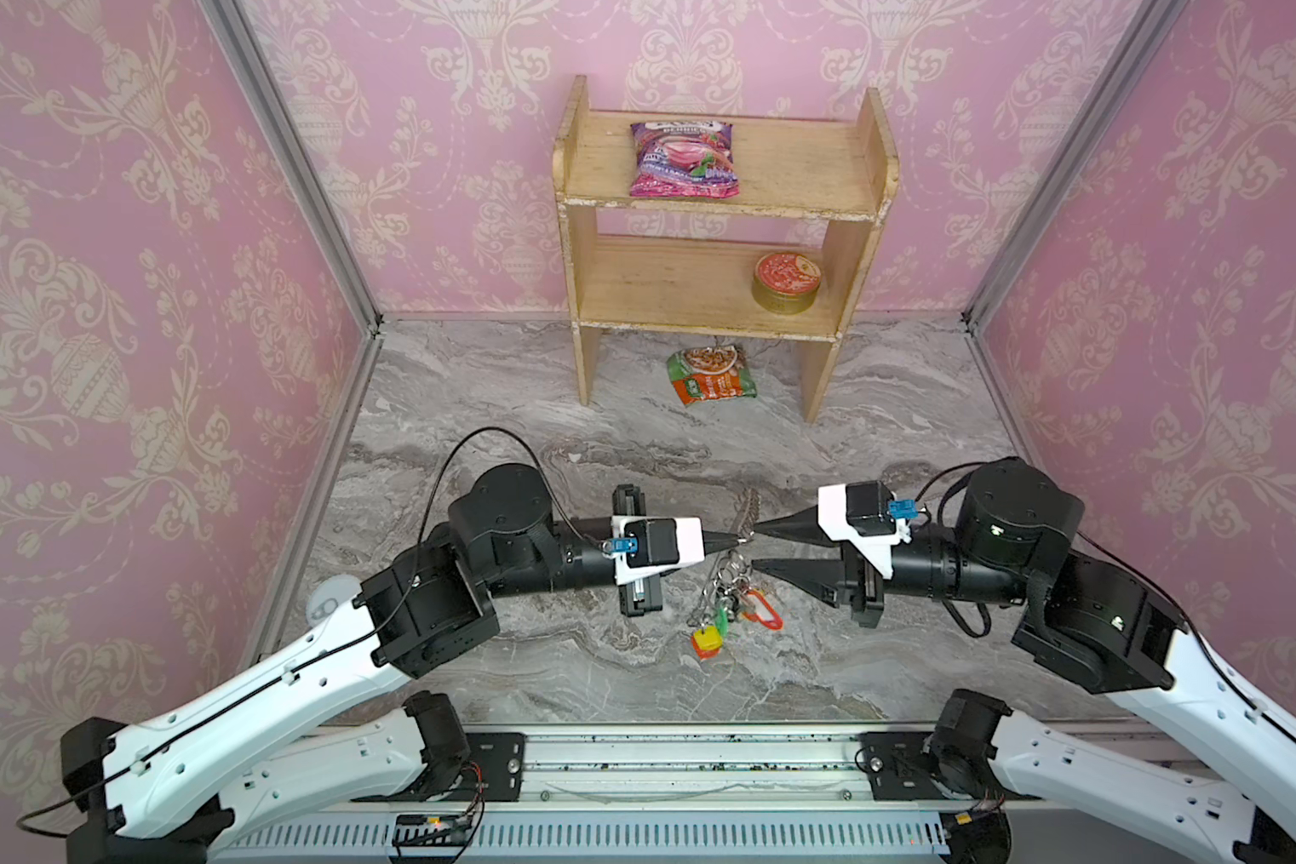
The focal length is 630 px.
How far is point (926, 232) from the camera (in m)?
1.111
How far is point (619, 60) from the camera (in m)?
0.893
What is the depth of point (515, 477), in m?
0.452
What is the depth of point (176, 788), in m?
0.403
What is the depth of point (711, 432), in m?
1.065
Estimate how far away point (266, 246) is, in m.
0.952
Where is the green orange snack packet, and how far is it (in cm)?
(700, 374), 112.2 cm
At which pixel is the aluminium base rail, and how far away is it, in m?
(959, 795), 0.713 m
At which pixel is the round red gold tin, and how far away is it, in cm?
(783, 283), 93.0 cm
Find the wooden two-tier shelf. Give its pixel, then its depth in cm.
(840, 169), 80.6 cm
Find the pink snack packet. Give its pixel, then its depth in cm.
(673, 159), 76.9 cm
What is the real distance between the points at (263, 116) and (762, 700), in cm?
106.0
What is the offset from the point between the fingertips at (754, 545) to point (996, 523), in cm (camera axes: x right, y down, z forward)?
14.2, -4.6, -11.9
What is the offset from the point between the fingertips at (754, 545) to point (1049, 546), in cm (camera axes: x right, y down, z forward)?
17.5, -3.2, -12.3
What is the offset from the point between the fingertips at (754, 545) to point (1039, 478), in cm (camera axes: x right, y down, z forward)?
17.9, -7.4, -10.5
